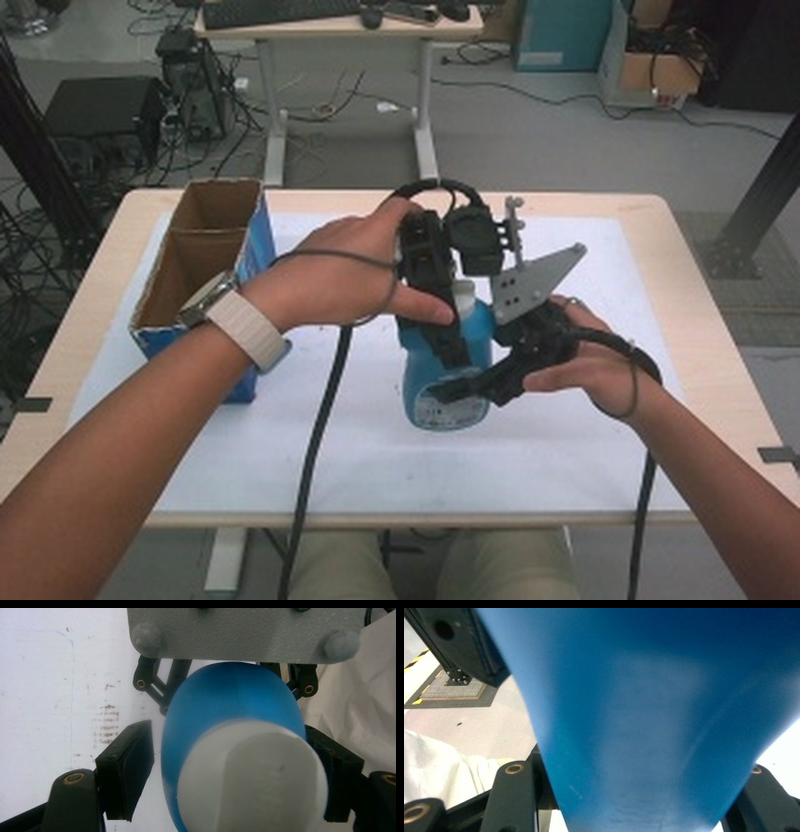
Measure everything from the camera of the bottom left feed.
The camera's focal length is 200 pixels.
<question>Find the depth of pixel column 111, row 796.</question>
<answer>about 7.3 centimeters</answer>
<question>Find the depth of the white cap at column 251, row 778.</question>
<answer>about 5.7 centimeters</answer>
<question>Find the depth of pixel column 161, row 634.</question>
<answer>about 7.7 centimeters</answer>
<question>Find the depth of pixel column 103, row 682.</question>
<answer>about 32.3 centimeters</answer>
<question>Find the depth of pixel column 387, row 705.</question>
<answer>about 31.6 centimeters</answer>
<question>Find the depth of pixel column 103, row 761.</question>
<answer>about 7.1 centimeters</answer>
